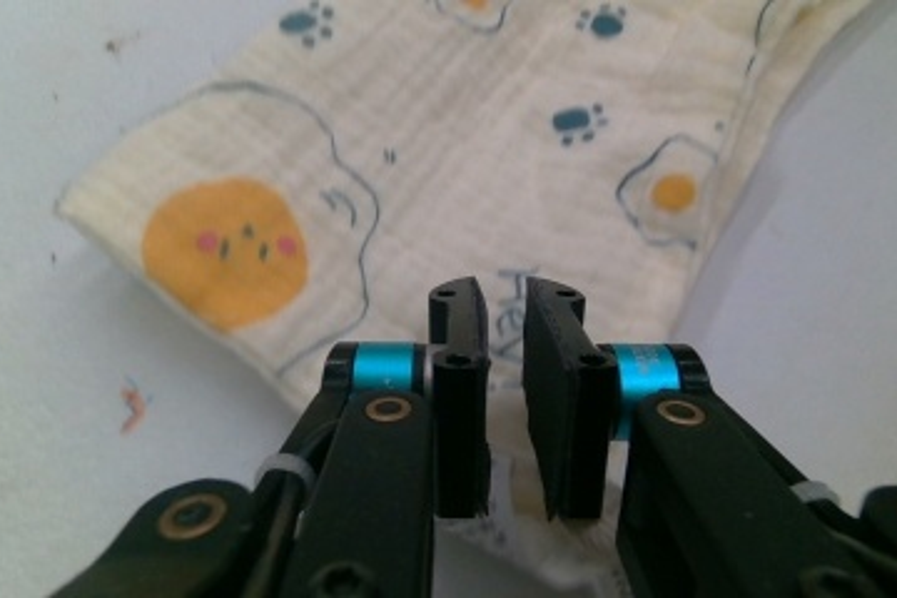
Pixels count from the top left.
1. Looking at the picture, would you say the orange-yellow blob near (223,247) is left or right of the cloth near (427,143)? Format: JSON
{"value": "left"}
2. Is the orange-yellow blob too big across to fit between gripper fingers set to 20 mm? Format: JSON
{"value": true}
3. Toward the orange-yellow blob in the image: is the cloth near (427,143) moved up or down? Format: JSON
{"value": "down"}
